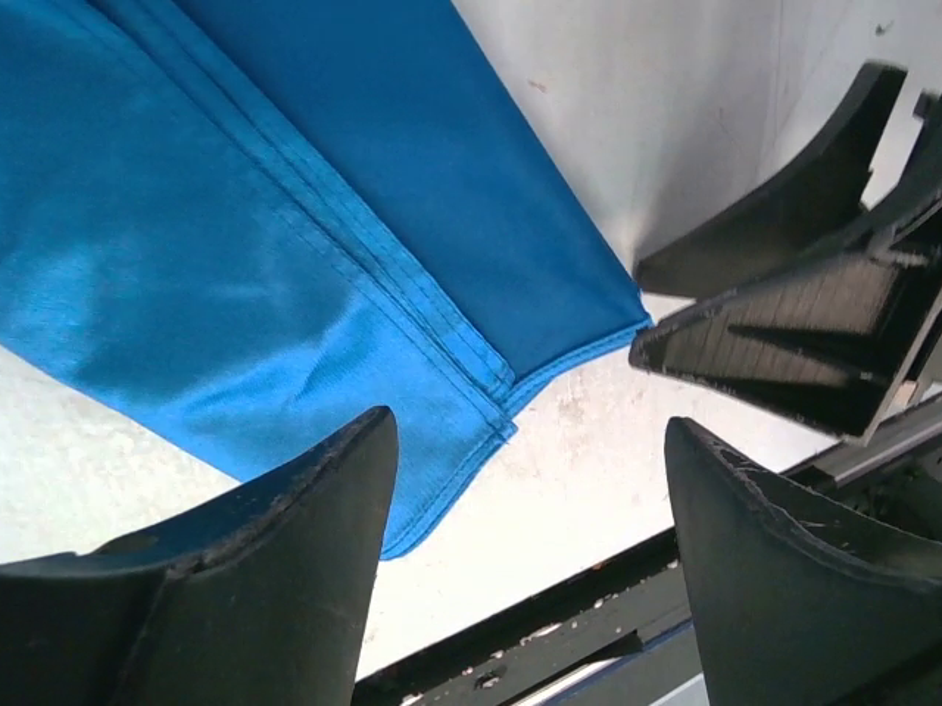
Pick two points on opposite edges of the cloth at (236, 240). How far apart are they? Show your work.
Real size ≈ 9.9 cm
Endpoints: (145, 424), (294, 125)
Apparent size = √((294 - 145)² + (424 - 125)²) = 334 px
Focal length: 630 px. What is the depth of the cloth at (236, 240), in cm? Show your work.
Distance from the camera = focal length × real size / apparent size = 630 × 9.9 / 334 = 18.7 cm
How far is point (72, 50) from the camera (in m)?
0.152
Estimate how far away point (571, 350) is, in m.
0.258
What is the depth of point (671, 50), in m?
0.243
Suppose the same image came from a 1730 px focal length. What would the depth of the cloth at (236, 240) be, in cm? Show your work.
Distance from the camera = focal length × real size / apparent size = 1730 × 9.9 / 334 = 51.3 cm
